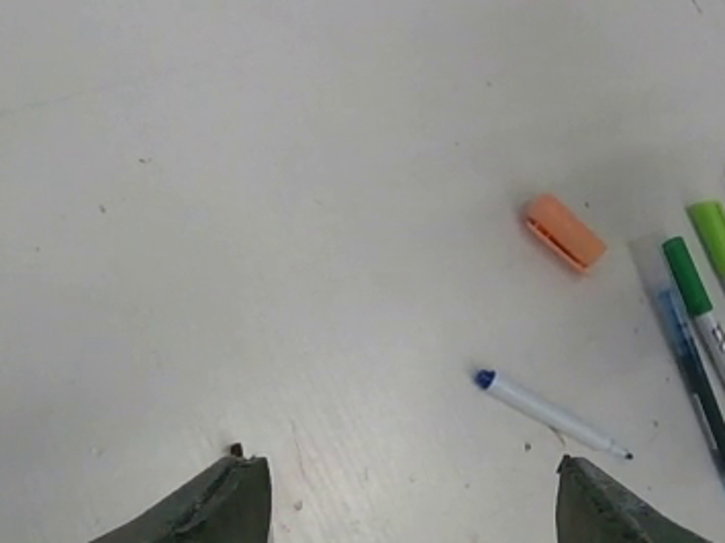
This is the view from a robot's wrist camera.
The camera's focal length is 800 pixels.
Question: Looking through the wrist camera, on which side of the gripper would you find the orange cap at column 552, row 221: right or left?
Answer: Right.

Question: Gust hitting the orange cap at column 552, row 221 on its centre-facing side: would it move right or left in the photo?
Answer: Right.

